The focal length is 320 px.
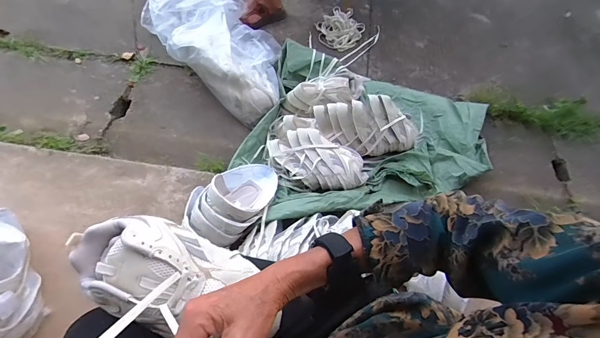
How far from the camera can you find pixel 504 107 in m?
0.809

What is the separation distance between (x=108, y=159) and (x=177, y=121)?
0.231 metres

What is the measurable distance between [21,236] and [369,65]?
1042 millimetres

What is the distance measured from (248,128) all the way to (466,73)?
653mm

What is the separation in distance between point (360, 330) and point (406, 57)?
885mm

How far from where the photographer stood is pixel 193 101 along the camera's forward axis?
1.085 m

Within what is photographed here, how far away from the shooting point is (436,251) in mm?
315

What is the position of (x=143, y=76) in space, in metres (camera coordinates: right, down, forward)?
(-0.555, -0.327, 1.143)

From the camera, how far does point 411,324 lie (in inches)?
14.71

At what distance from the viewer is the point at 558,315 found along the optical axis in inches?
7.83

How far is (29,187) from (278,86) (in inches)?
30.28

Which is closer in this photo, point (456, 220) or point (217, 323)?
point (217, 323)

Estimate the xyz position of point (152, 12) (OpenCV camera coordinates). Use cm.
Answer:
(-51.0, -54.2, 111.4)

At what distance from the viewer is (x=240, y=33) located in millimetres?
1086

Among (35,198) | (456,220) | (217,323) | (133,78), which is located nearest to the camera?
(217,323)

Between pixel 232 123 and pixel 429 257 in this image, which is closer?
pixel 429 257

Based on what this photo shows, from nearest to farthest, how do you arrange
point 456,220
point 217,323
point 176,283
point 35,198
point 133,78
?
point 217,323 < point 456,220 < point 176,283 < point 35,198 < point 133,78

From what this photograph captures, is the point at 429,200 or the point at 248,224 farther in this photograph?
the point at 248,224

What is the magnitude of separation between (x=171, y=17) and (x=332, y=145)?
756 mm

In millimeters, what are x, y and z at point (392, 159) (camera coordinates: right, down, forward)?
(258, -26, 892)

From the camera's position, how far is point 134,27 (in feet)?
4.093

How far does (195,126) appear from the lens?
3.371ft

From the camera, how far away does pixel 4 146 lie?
0.968 meters
